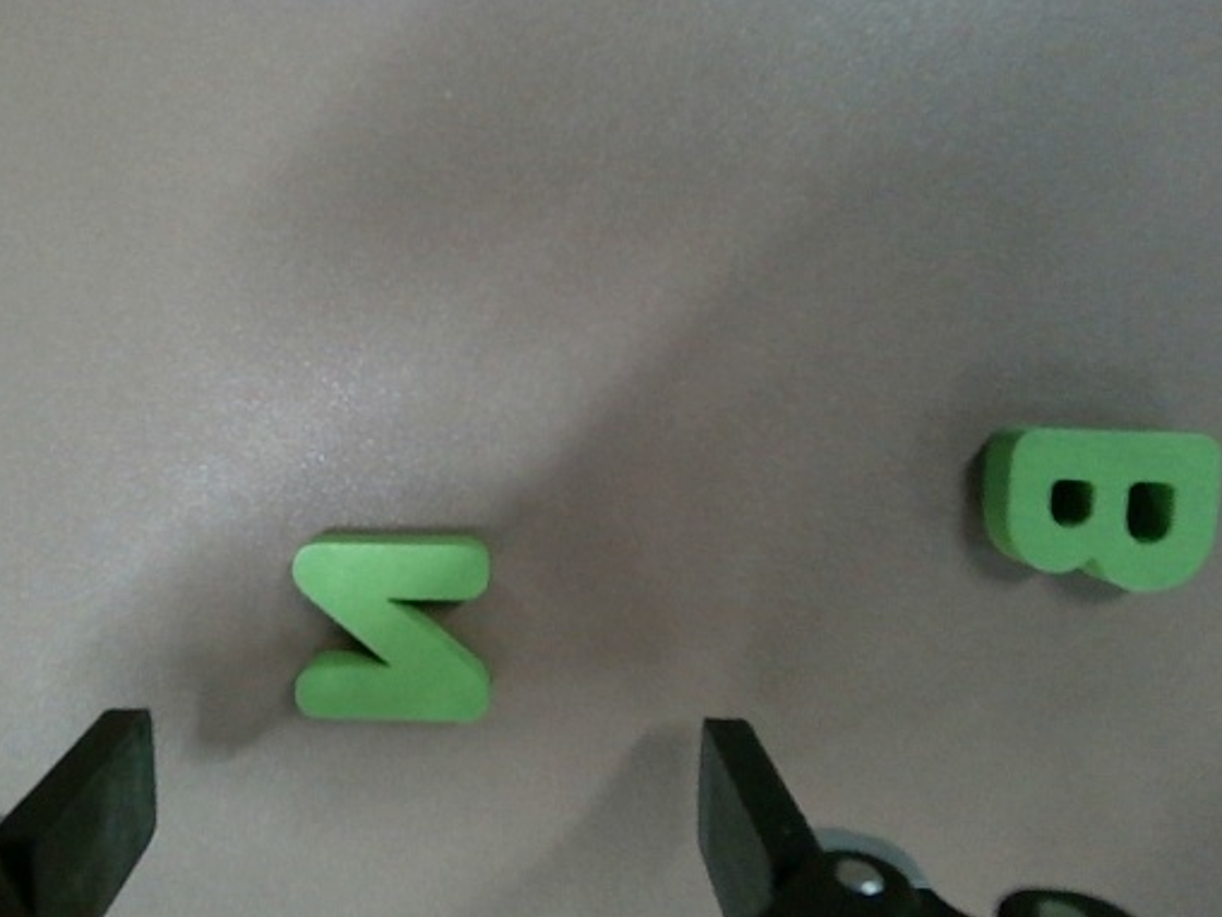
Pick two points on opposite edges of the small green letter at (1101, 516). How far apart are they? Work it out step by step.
Real size ≈ 2.4 cm
Edges: (1099, 578), (1104, 429)
Size in pixels = √((1104 − 1099)² + (578 − 429)²) = 149 px
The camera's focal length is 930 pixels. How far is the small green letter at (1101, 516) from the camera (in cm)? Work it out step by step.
Distance from the camera = focal length × real size / size in pixels = 930 × 2.4 / 149 = 15.0 cm
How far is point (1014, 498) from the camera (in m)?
0.144
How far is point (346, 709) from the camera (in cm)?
15.1
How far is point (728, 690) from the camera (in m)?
0.156
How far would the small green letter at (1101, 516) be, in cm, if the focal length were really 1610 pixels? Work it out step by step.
Distance from the camera = focal length × real size / size in pixels = 1610 × 2.4 / 149 = 25.9 cm
